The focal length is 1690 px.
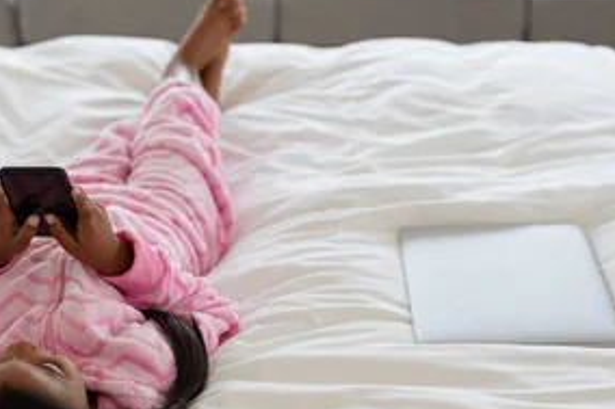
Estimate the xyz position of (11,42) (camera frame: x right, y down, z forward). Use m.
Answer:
(-0.69, -0.38, 3.93)

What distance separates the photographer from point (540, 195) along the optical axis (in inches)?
87.2

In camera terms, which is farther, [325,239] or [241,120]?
[241,120]

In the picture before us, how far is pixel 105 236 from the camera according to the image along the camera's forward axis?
1913 mm

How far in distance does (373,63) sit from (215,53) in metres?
0.26

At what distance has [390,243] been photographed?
213 cm

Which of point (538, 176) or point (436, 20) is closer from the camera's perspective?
point (538, 176)

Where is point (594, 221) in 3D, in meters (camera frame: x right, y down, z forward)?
(0.37, 0.02, 2.19)

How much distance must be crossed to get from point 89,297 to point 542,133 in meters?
0.83

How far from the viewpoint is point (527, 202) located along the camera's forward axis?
2.20 m

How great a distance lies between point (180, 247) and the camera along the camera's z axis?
210cm

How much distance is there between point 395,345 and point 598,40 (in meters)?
2.28

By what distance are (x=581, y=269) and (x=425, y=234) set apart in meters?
0.21

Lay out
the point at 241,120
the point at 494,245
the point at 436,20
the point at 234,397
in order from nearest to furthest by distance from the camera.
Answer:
the point at 234,397 < the point at 494,245 < the point at 241,120 < the point at 436,20

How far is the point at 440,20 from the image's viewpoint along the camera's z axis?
3.93 meters

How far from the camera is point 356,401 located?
67.4 inches

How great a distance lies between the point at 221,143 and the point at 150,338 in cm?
68

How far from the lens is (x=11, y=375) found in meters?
1.59

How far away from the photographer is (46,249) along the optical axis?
199 centimetres

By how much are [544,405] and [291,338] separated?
1.02ft

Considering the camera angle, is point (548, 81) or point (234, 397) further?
point (548, 81)

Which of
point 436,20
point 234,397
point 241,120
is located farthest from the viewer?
point 436,20

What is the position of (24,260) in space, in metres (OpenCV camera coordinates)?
(-0.33, 0.07, 1.98)
